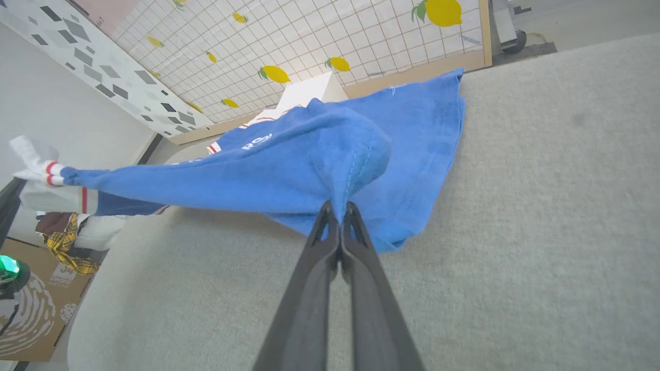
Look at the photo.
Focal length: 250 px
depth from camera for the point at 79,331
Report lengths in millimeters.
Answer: Looks like 436 mm.
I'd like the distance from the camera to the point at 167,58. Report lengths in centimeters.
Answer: 102.4 cm from the camera.
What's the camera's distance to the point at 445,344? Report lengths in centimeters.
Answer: About 16.3 cm from the camera.
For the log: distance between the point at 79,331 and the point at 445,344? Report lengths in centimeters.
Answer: approx 62.1 cm
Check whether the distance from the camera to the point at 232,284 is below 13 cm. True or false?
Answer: false
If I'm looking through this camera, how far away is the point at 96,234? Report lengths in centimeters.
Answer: Estimated at 130.0 cm.
